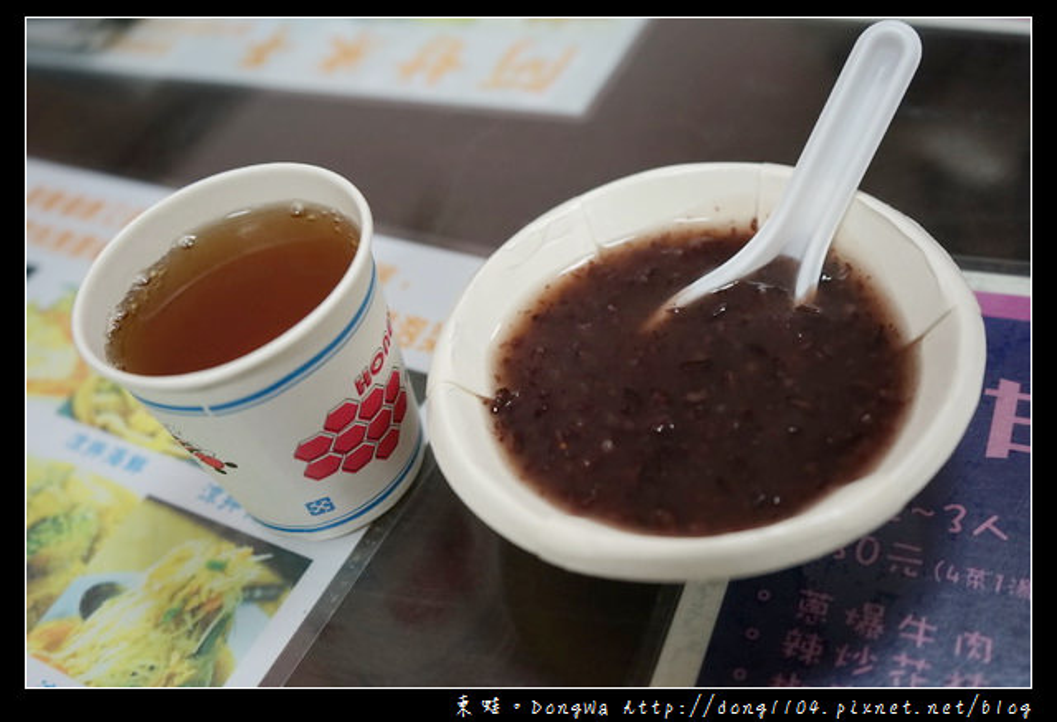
1. Tell me the distance between the camera and the paper cup. (in centimetres)
About 26.5 cm
2. The length of the paper cup is what? (in centimetres)
About 8.6 cm
